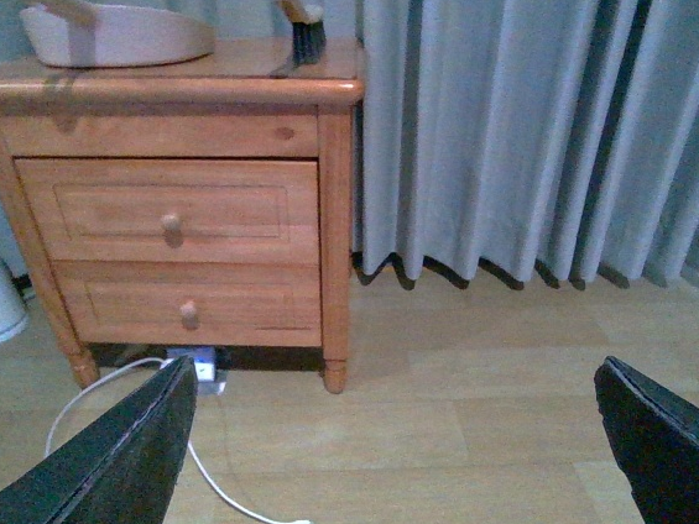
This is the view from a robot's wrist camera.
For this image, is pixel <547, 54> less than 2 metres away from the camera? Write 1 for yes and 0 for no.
1
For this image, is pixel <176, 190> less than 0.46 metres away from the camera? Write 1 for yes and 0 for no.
0
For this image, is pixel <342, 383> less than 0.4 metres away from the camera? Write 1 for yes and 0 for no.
0
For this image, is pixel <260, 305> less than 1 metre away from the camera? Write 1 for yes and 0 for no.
1
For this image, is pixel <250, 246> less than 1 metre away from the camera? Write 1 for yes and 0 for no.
1
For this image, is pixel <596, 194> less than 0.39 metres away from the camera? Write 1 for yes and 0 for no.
0
